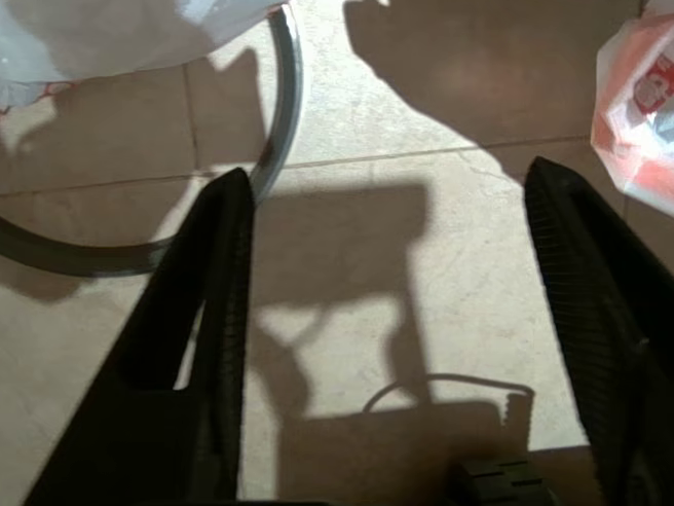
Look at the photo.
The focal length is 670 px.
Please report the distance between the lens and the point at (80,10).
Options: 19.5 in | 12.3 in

12.3 in

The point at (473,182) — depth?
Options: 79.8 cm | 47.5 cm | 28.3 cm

47.5 cm

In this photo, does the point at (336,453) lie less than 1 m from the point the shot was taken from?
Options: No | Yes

Yes

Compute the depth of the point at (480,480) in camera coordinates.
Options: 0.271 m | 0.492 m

0.492 m

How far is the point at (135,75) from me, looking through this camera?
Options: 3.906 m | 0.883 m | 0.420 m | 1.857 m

0.420 m

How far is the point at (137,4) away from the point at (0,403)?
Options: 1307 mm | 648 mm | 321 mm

321 mm

